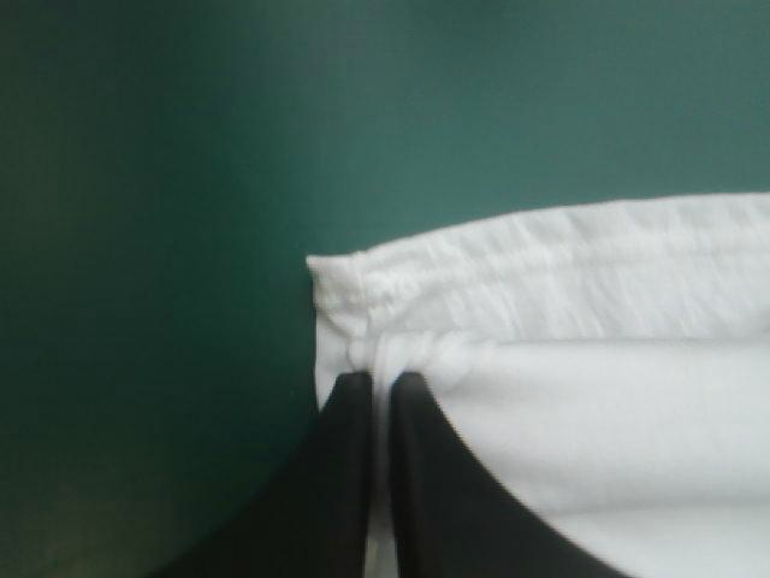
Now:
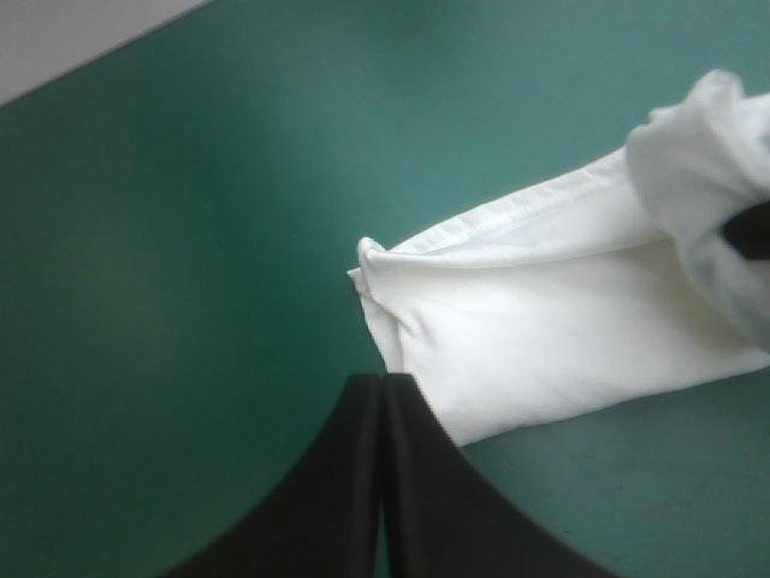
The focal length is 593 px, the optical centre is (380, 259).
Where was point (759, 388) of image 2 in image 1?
out of view
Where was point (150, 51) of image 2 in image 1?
out of view
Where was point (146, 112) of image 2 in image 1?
out of view
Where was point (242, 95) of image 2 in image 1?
out of view
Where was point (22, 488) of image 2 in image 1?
out of view
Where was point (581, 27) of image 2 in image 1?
out of view
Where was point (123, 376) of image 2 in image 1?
out of view
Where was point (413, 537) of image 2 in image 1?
on the gripper
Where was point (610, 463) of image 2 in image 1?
out of view
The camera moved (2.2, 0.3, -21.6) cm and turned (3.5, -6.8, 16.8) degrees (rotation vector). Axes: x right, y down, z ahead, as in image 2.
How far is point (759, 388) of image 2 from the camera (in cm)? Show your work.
In image 1: out of view, so can't triangulate
Depth ≈ 35.5 cm
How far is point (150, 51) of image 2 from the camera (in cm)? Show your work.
In image 1: out of view, so can't triangulate
Depth ≈ 47.5 cm
